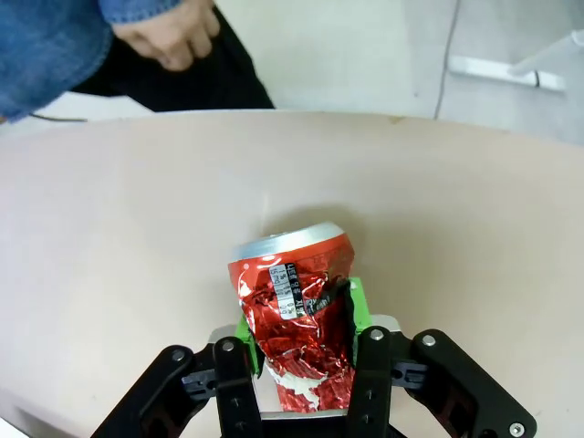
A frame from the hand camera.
Q: What's the camera's distance to the spot at pixel [486, 250] in centimeters? Round it. Use a full sentence.
A: The range from the camera to the spot at pixel [486, 250] is 15 centimetres.
Q: Tell me how far into the scene the spot at pixel [395, 288] sits, measured from the camera. (in centimeters) Round it. Use a full sentence.
A: The spot at pixel [395, 288] is at a depth of 16 centimetres.
Q: Is the spot at pixel [310, 245] nearer to the point the photo was taken from than the spot at pixel [473, 171]? (Y/N)
A: Y
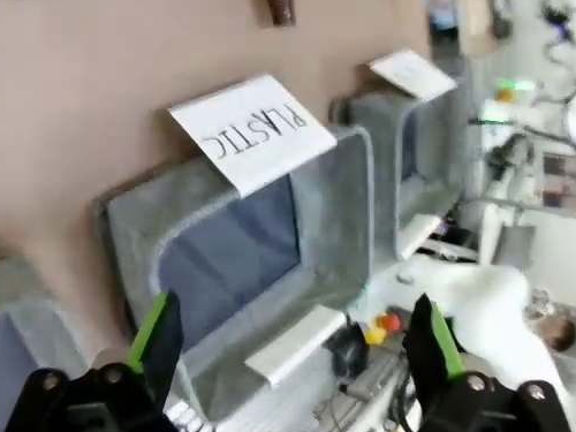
Q: What's the camera's distance to the spot at pixel [245, 80] in centimeters? Round it. Use a full sentence.
A: The range from the camera to the spot at pixel [245, 80] is 43 centimetres.
Q: Tell me how far into the scene the spot at pixel [260, 277] sits, measured from the camera. (in centimeters) Round it. Use a full sentence.
A: The spot at pixel [260, 277] is at a depth of 50 centimetres.
Q: Is the spot at pixel [257, 63] nearer to the point the photo was taken from than the spot at pixel [396, 96]? (Y/N)
A: Y
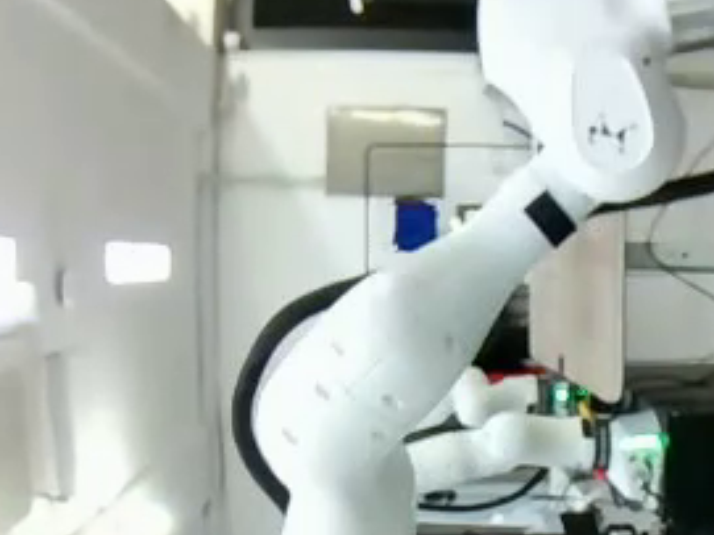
Q: What's the camera's distance to the spot at pixel [615, 32] in centimeters? Round it. Use a full sentence.
A: The range from the camera to the spot at pixel [615, 32] is 59 centimetres.
Q: Tell me how far into the scene the spot at pixel [362, 27] sits, measured from the camera. (in centimeters) Round it. Use a full sentence.
A: The spot at pixel [362, 27] is at a depth of 622 centimetres.
Q: Is the spot at pixel [135, 19] nearer to the point the photo was taken from than the spot at pixel [80, 346]? (Y/N)
A: N
